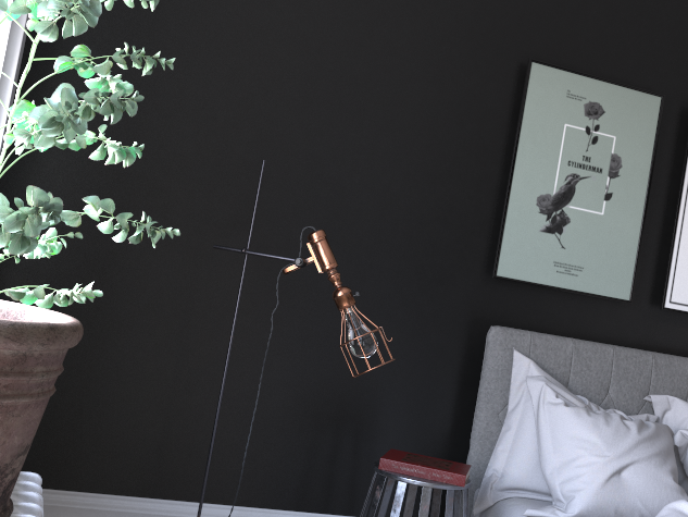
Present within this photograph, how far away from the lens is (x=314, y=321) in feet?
14.4

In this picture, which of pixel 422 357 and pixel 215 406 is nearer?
pixel 215 406

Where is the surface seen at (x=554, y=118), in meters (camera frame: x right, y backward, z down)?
(1.03, -4.66, -0.69)

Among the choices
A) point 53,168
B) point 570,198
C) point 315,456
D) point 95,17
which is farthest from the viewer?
point 570,198

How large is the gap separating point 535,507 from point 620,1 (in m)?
2.54

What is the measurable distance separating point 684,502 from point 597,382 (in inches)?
44.2

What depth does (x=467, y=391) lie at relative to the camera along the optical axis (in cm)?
462

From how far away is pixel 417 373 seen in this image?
454 cm

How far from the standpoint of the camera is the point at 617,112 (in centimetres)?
477

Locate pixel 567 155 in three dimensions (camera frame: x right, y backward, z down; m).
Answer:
(1.10, -4.69, -0.51)

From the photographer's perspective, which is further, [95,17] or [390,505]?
[390,505]

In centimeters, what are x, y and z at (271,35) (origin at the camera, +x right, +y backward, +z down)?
(-32, -428, -99)

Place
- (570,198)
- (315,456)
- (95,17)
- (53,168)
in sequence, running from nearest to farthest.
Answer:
(95,17), (53,168), (315,456), (570,198)

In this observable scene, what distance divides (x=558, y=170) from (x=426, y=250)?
0.78 m

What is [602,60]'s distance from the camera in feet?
15.7

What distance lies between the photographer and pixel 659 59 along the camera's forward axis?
4.89m

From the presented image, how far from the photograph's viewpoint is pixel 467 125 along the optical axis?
458 cm

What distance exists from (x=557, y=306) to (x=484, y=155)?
2.75 ft

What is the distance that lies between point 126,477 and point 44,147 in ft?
10.2

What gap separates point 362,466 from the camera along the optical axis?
4468mm

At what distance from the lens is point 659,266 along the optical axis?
4.93 meters

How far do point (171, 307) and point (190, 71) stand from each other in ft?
3.35
